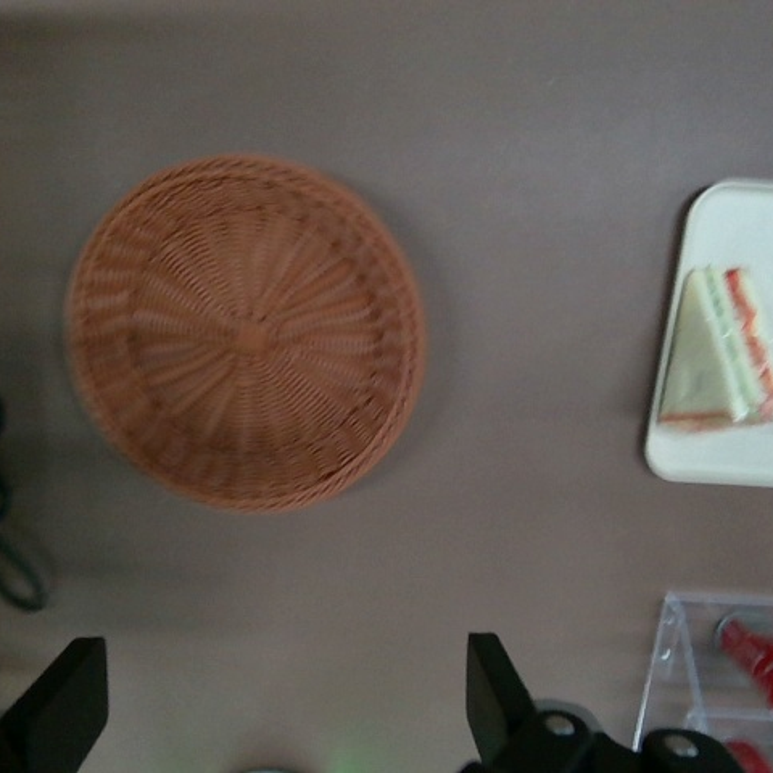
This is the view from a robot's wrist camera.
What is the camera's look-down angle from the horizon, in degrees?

76

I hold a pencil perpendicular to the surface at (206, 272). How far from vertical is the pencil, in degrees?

3

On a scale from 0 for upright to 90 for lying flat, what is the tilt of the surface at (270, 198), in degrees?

37

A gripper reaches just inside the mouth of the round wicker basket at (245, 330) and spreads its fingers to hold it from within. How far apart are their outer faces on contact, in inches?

10.9

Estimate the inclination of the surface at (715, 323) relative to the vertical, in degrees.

77

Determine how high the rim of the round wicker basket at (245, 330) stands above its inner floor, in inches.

1.8

